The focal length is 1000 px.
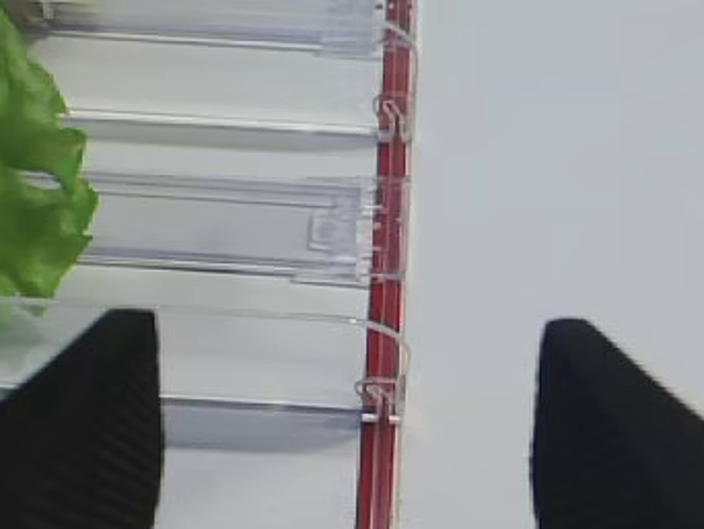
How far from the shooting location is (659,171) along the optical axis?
354mm

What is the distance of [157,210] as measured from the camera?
1.118ft

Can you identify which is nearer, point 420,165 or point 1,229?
point 1,229

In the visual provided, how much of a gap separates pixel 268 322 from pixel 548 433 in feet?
0.693

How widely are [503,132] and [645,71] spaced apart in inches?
2.56

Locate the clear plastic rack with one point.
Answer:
[233, 3]

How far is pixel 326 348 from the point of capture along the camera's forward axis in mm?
316

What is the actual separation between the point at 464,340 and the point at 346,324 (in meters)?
0.037

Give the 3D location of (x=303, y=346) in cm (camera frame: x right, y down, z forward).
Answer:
(-1.5, 2.5, 31.6)

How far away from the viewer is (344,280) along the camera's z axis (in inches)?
12.92

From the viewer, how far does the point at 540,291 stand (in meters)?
0.328

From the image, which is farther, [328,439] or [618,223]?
[618,223]

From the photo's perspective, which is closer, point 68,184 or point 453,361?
point 68,184

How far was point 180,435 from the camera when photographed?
30.2 centimetres

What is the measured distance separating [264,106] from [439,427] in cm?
13.5

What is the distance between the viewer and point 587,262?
0.334 m

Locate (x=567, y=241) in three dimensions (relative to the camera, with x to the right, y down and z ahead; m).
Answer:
(0.072, -0.008, 0.338)

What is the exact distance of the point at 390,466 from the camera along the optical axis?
29.8cm
